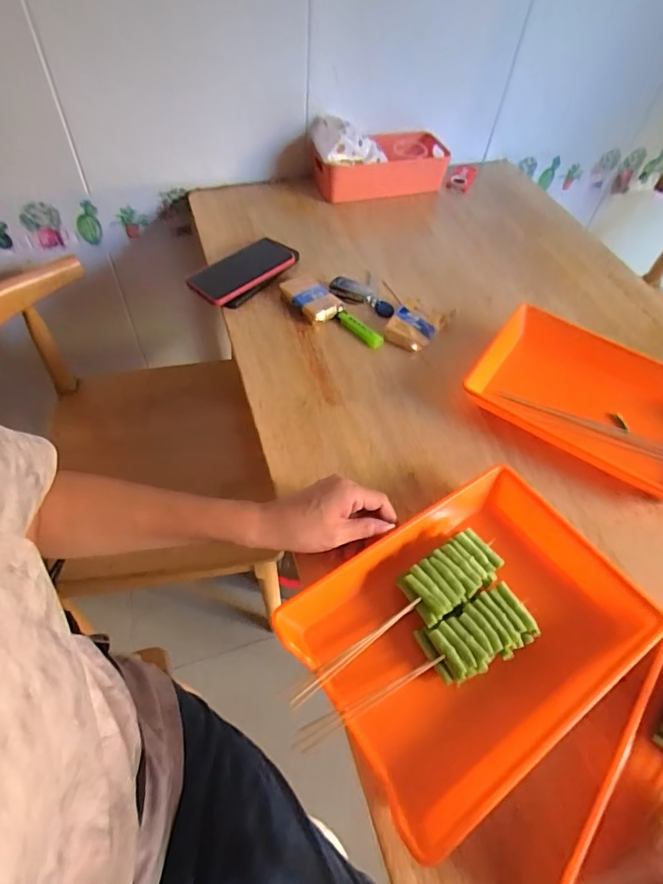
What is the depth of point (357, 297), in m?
0.691
